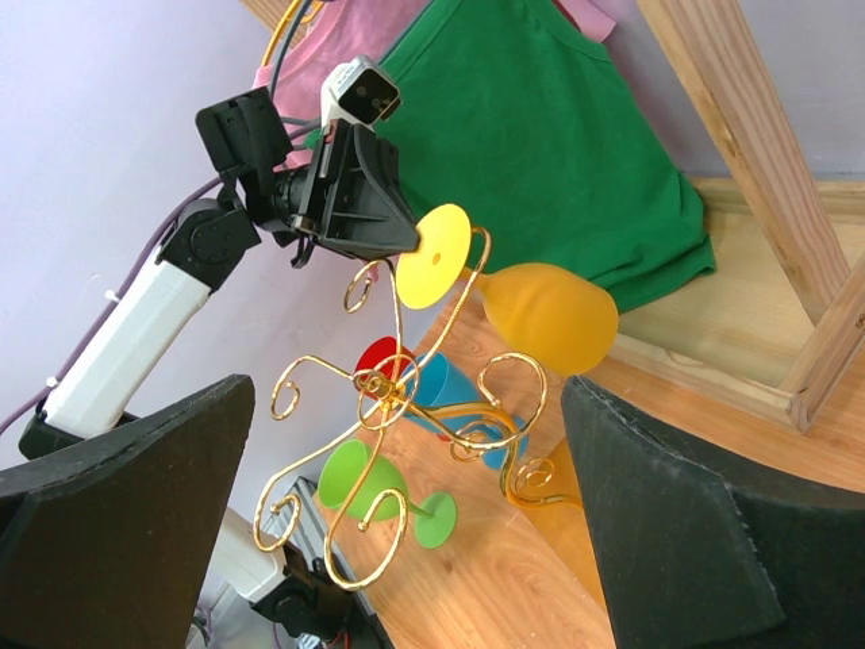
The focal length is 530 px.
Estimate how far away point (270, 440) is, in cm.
94.2
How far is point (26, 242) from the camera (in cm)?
70.3
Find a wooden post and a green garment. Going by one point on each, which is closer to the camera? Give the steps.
Wooden post: pixel (704, 34), depth ≈ 29.8 cm
Green garment: pixel (518, 127), depth ≈ 58.9 cm
Compare the depths: 29.8 < 58.9
Closer to the camera: wooden post
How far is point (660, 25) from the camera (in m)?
0.29
